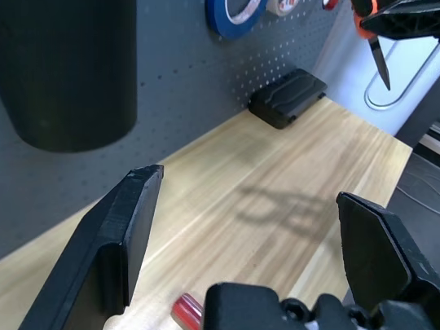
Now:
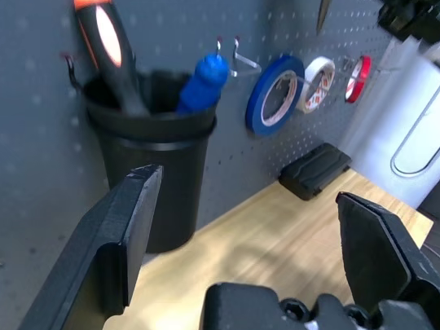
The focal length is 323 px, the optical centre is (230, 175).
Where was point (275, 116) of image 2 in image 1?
[242, 14]
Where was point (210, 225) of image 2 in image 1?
[172, 156]
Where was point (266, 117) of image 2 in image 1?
[231, 14]
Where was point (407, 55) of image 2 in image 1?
out of view
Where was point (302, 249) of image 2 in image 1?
[279, 178]
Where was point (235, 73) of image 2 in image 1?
out of view
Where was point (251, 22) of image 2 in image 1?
out of view
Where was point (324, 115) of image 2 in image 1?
[298, 30]
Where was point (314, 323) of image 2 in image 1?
on the gripper
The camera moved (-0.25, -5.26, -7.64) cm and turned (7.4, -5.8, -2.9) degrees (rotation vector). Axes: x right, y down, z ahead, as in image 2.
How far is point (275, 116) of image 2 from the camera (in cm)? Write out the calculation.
Same point in image 1: (242, 14)
Lens distortion: small
Corrected for the turn = (242, 14) rotated by (-7.4, 5.8, 2.9) degrees = (280, 63)
Disparity in y = 63 - 116 = -53 px
Pixels from centre = 63 - 175 = -112 px
Depth = (focal length · move down - pixels from centre · move ahead) / disparity = (323 · (-5.26) - (-112) · (-7.64)) / (-53) = (-1698.98 - 855.68) / (-53) = -2554.66 / (-53) = 48.2 cm
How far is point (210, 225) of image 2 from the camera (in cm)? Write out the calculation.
Same point in image 1: (172, 156)
Lens distortion: small
Corrected for the turn = (172, 156) rotated by (-7.4, 5.8, 2.9) degrees = (205, 196)
Disparity in y = 196 - 225 = -29 px
Pixels from centre = 196 - 175 = 21 px
Depth = (focal length · move down - pixels from centre · move ahead) / disparity = (323 · (-5.26) - 21 · (-7.64)) / (-29) = (-1698.98 - (-160.44)) / (-29) = -1538.54 / (-29) = 53.1 cm
